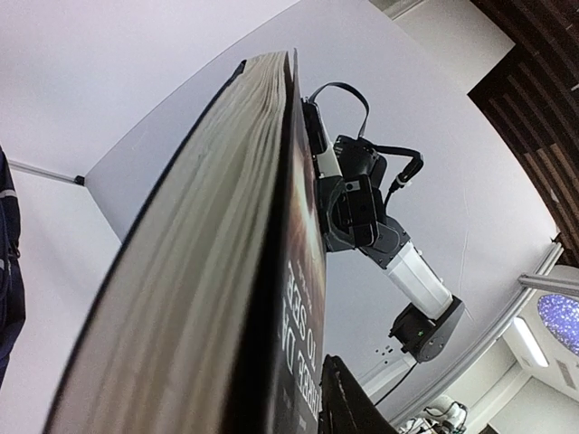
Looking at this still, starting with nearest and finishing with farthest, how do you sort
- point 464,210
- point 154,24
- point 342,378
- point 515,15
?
point 342,378 < point 154,24 < point 464,210 < point 515,15

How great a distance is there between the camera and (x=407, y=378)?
0.663m

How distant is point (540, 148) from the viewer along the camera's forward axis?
5.256 feet

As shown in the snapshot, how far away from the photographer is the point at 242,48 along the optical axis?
75.6 centimetres

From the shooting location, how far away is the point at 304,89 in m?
0.734

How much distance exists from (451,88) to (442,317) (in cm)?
61.3

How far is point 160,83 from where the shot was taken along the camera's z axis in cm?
69.0

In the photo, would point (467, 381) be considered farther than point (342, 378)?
Yes

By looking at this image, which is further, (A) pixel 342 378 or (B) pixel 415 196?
(B) pixel 415 196

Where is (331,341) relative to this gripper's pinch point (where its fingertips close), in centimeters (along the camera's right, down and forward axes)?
(11.7, 25.6, 58.6)

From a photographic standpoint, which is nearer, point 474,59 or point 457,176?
point 457,176

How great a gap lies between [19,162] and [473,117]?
1.126 m

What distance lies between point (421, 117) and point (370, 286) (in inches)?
17.46

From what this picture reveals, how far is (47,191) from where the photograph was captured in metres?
0.526

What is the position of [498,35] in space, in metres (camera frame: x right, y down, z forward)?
(1.229, -0.994, 1.245)

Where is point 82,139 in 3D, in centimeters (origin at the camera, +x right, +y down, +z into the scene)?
(-48.7, -17.5, 63.3)

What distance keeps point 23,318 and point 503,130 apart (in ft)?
8.700

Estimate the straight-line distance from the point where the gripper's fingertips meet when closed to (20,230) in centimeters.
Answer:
41.1

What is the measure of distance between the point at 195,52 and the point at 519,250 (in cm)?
100.7

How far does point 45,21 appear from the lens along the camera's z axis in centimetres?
32.1

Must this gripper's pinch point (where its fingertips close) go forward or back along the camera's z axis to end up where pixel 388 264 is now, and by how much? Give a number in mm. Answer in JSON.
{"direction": "forward", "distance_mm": 293}

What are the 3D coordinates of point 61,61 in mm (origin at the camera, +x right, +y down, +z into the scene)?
(-398, -269, 411)

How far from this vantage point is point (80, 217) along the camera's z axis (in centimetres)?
58.9

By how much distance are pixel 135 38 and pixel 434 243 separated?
0.812 metres

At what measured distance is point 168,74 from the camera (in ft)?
2.235

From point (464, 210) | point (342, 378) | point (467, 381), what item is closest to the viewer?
point (342, 378)

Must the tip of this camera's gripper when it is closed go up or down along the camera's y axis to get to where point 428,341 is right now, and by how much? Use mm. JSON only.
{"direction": "down", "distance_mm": 164}
